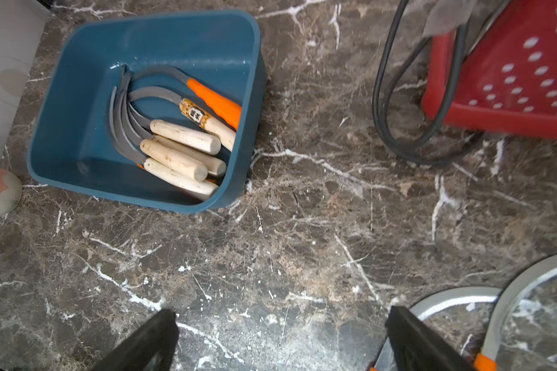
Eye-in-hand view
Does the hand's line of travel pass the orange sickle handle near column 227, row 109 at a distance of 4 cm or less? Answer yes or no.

no

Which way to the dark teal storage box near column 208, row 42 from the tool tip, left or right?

left

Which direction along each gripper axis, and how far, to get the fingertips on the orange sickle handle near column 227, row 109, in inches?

3.1 left, 2.0 up, 10.4 forward

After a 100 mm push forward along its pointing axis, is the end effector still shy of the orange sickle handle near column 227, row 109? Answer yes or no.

yes

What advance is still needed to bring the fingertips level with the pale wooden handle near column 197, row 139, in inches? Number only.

9.1

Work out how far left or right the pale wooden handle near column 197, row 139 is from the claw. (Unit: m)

0.117 left

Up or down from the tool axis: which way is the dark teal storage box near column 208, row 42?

up

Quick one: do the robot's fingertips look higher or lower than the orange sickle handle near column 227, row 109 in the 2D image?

lower

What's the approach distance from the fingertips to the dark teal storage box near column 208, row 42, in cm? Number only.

32.1

